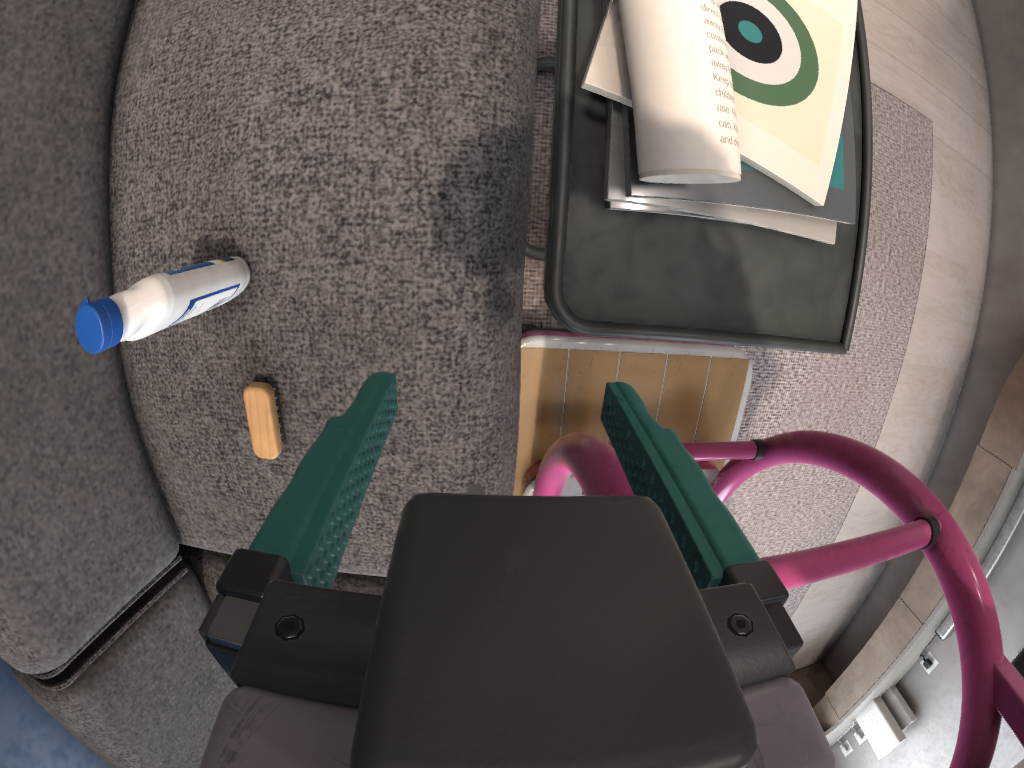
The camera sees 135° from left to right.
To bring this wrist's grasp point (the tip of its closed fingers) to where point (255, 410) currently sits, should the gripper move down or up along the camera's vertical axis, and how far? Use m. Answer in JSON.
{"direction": "down", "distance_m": 0.026}

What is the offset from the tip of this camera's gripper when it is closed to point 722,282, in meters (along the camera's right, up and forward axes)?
(0.174, 0.087, 0.148)

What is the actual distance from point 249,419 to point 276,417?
3.4cm

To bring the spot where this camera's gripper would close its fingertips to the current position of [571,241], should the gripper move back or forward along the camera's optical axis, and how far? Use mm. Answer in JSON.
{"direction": "forward", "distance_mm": 133}

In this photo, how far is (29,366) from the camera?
277 millimetres

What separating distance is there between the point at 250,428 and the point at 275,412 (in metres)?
0.04

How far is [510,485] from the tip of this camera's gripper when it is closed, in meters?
0.46

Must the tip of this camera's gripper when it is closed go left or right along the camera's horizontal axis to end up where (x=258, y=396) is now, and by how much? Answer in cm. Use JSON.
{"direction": "left", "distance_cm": 28.2}

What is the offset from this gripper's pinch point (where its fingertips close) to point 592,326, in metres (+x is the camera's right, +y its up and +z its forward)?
(0.064, 0.047, 0.148)

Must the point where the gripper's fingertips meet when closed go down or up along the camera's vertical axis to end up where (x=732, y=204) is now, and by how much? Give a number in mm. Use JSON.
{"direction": "up", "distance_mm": 131}

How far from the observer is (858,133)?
268 millimetres

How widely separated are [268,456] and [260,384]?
0.09 m

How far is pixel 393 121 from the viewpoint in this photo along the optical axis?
0.37 m

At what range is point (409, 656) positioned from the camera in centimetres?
2.9

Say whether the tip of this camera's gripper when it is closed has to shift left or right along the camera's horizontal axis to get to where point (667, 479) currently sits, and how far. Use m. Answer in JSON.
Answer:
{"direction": "right", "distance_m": 0.046}

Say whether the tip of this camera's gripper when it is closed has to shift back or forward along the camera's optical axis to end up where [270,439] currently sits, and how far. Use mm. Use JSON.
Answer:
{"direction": "forward", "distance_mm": 286}

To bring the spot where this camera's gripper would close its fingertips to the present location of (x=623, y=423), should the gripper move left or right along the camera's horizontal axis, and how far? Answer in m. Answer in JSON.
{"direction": "right", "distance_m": 0.042}

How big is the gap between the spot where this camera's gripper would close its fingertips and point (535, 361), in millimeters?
574

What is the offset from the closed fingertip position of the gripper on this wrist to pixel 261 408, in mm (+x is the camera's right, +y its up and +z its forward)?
(-281, -23, 271)

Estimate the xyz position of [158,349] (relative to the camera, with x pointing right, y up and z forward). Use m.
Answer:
(-0.461, 0.045, 0.435)
